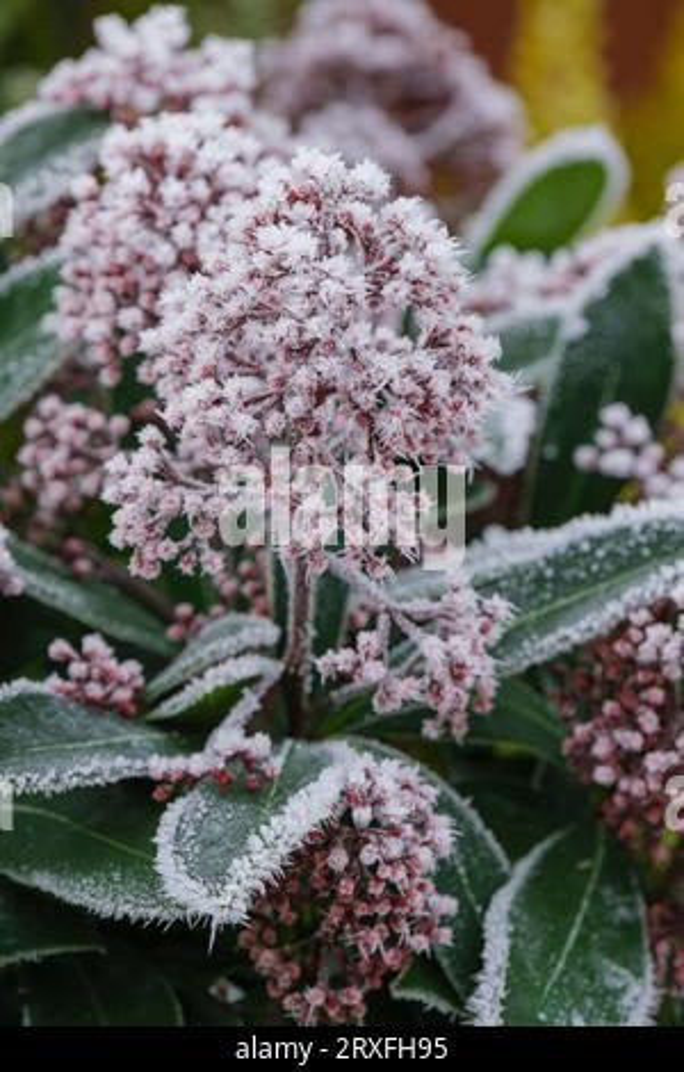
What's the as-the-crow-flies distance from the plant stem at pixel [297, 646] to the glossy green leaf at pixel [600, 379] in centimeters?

11.7 centimetres

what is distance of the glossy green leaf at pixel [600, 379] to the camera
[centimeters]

47.8 centimetres

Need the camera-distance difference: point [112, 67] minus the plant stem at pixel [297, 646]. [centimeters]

7.7 centimetres

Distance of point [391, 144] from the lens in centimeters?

63.0 centimetres

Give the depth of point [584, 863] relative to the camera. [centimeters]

42.0 centimetres

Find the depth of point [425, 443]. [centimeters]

35.7 centimetres

